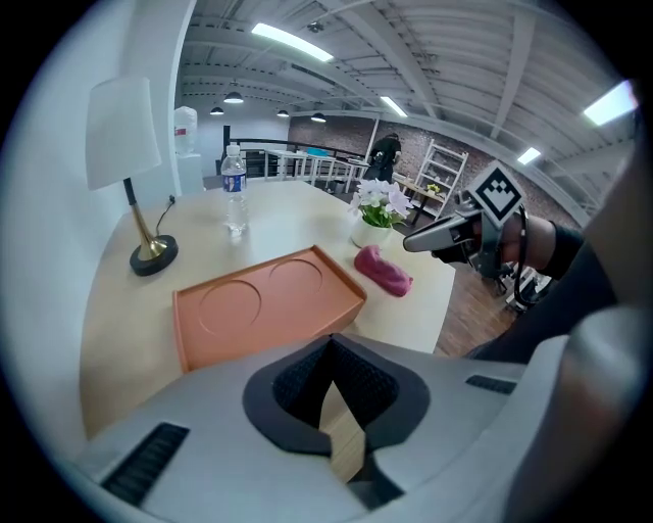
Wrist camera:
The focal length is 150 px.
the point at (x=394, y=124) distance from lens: 3.76 meters
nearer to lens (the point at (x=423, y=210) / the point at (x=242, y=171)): the point at (x=242, y=171)
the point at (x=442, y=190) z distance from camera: 3.56 meters
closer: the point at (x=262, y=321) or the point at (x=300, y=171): the point at (x=262, y=321)
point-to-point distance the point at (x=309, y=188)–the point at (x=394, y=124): 5.31 meters
